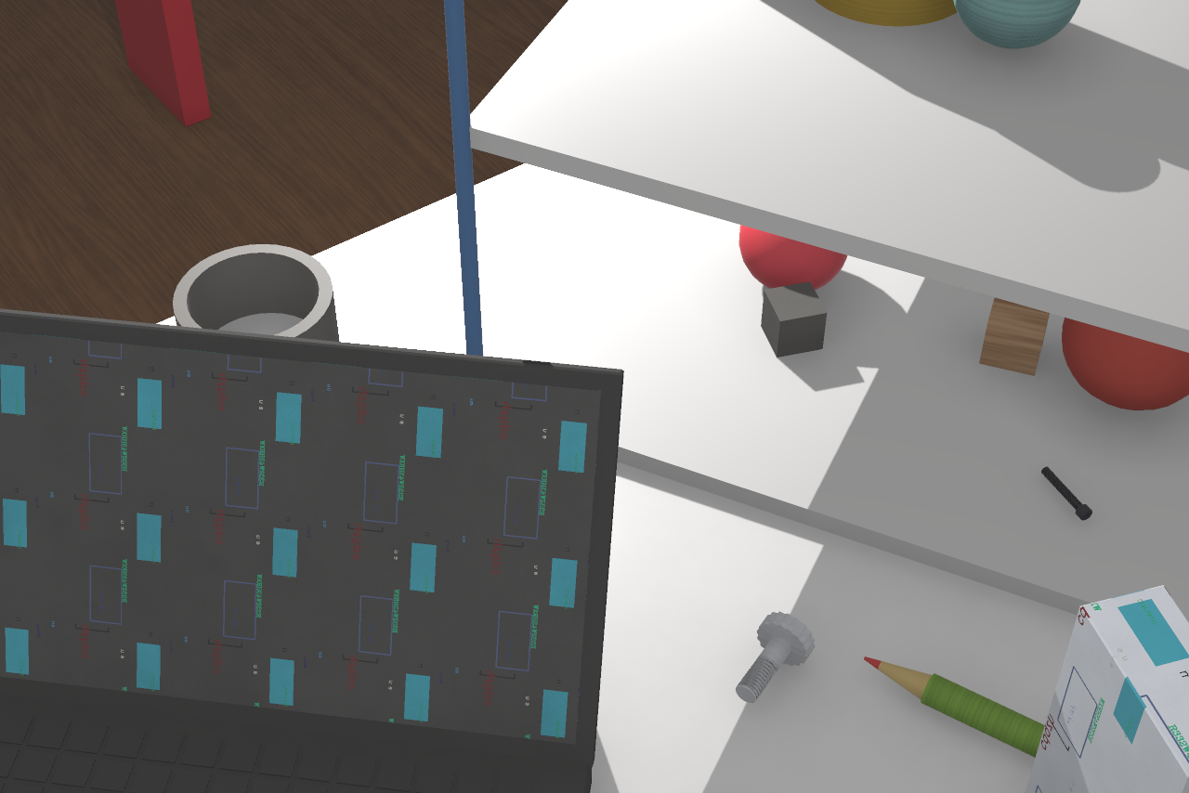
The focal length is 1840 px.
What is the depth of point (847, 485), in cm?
100.8
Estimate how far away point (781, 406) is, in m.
1.05
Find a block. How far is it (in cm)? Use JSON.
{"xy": [793, 319], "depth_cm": 106.2}
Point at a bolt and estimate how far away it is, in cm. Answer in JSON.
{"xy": [777, 651], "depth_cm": 91.7}
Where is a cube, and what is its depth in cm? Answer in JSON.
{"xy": [1013, 337], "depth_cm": 105.5}
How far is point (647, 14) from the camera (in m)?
0.99
